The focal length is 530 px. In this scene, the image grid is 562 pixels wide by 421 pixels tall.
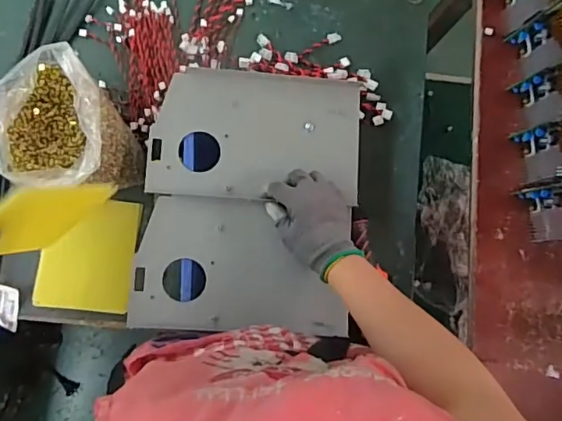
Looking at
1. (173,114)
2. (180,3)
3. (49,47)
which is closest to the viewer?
(49,47)

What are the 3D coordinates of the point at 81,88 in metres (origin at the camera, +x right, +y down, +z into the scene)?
(-0.237, -0.145, 0.620)

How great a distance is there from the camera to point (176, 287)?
2.145 feet

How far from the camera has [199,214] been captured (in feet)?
2.185

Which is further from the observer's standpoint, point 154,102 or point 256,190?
point 154,102

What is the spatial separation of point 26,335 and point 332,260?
1.083 m

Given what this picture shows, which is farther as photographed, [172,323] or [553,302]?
[553,302]

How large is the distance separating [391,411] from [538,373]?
49.5 centimetres

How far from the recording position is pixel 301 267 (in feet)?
2.160

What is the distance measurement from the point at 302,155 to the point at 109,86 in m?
0.301

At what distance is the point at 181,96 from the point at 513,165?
0.470 meters

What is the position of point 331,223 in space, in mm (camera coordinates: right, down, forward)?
(61, 16, 643)

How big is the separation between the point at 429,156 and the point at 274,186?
65.7cm

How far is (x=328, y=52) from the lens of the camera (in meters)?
0.806

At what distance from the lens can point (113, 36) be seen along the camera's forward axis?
76.8cm

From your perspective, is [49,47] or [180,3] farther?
[180,3]

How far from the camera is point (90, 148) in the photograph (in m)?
0.633

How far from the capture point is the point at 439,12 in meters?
0.938

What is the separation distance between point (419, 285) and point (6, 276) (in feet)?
2.730

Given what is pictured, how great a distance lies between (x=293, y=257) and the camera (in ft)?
2.138

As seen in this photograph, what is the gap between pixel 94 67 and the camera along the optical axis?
76.3 centimetres

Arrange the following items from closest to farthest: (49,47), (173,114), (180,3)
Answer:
(49,47)
(173,114)
(180,3)

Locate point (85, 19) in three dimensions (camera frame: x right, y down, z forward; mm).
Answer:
(-288, -281, 769)
